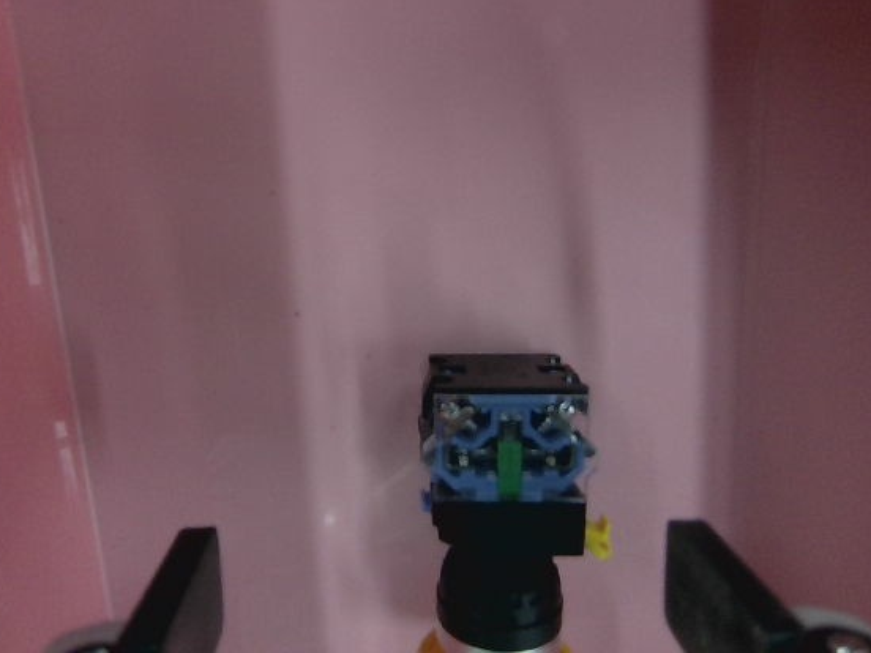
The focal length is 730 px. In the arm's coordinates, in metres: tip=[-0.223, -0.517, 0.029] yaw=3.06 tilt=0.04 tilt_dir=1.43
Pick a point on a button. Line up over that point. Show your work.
Button: pixel (505, 464)
Spot straight below the gripper: (438, 540)
Offset right in the picture: about 0.014 m
Offset up in the picture: about 0.018 m
Picture right, in the arm's axes = (cos(yaw), sin(yaw)) = (cos(3.06), sin(3.06)) = (-0.997, 0.082)
Picture up, in the arm's axes = (-sin(yaw), cos(yaw)) = (-0.082, -0.997)
Move = offset right * picture right + offset up * picture up = 0.014 * (-0.997, 0.082) + 0.018 * (-0.082, -0.997) = (-0.015, -0.017) m
Goal = tip + move = (-0.223, -0.517) + (-0.015, -0.017) = (-0.238, -0.534) m
Length of the move = sqrt((-0.015)^2 + (-0.017)^2) = 0.023 m
Already lined up (within 0.02 m)? 0.023 >= 0.02, so no
